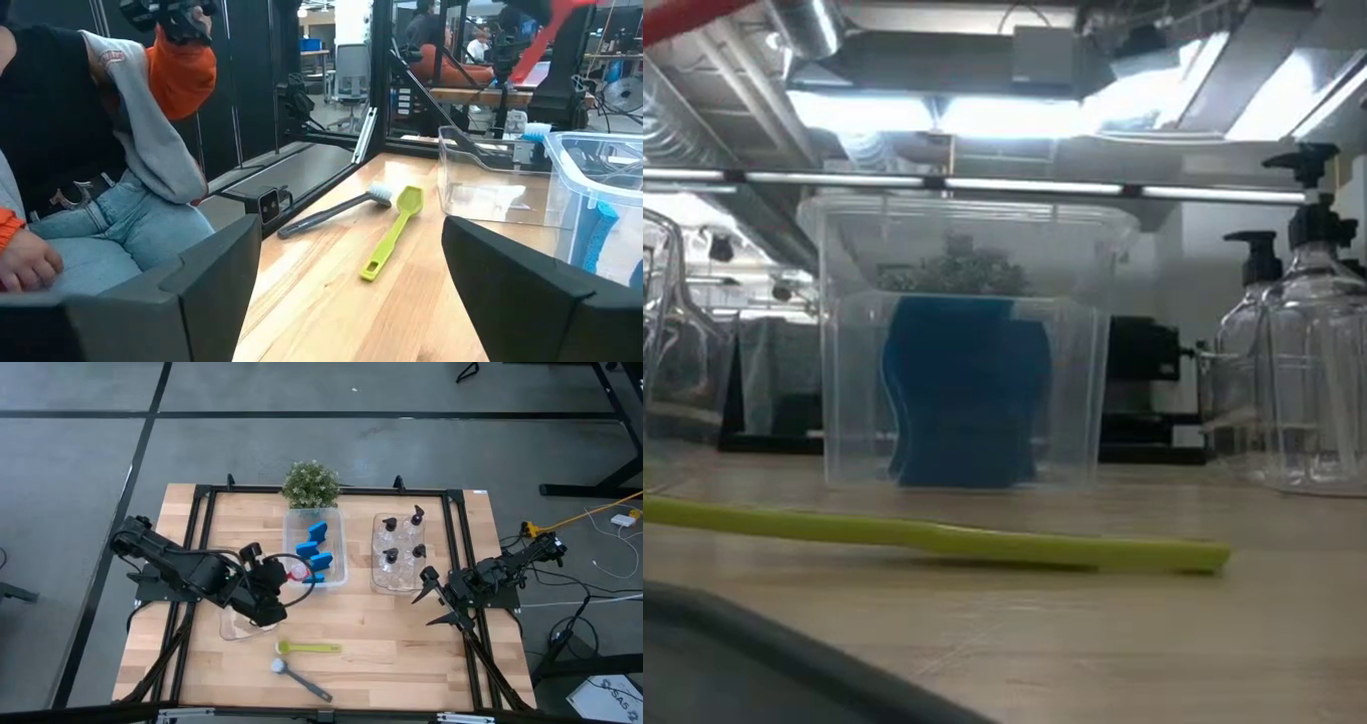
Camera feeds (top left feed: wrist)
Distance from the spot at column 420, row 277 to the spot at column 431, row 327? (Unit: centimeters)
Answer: approx 7.3cm
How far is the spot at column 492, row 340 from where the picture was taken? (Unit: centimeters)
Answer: I'd estimate 8.0cm.
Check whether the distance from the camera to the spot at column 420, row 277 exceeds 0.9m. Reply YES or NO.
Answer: NO.
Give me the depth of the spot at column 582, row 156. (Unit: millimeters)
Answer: It's 411mm away.
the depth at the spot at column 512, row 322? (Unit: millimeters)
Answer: Its depth is about 73mm.
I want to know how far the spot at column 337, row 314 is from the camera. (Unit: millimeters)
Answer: The depth is 325mm.
